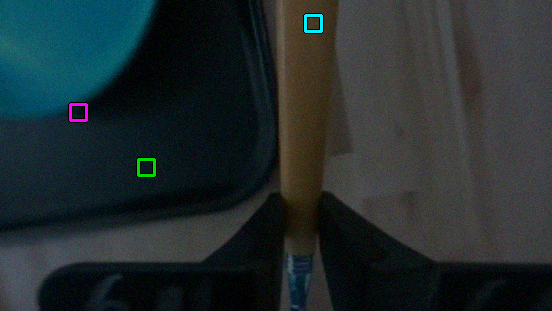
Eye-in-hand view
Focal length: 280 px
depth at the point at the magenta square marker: 25.3 centimeters
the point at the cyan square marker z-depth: 7.5 centimeters
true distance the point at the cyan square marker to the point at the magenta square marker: 26.2 centimeters
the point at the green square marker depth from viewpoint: 25.1 centimeters
